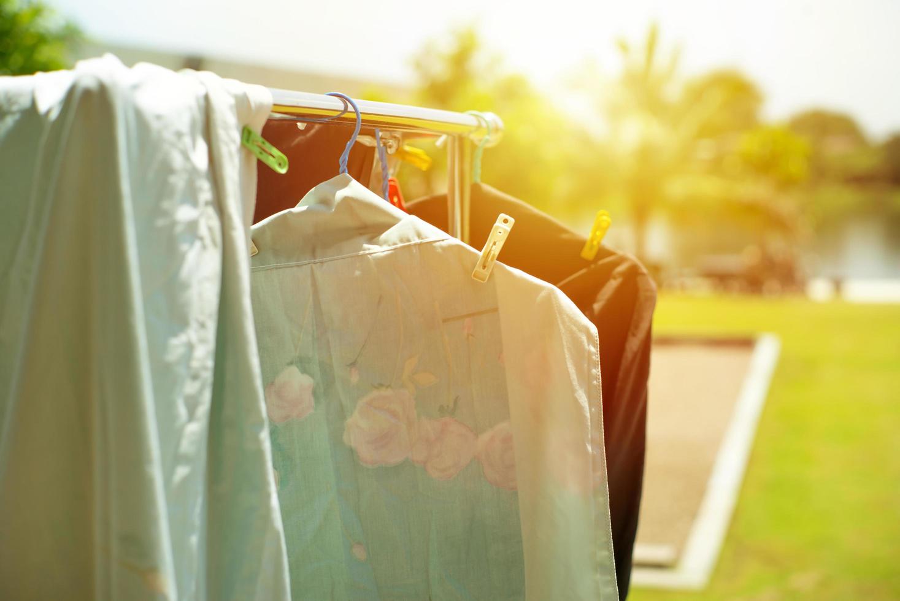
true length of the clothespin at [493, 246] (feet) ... 0.3
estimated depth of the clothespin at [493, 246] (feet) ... 4.4
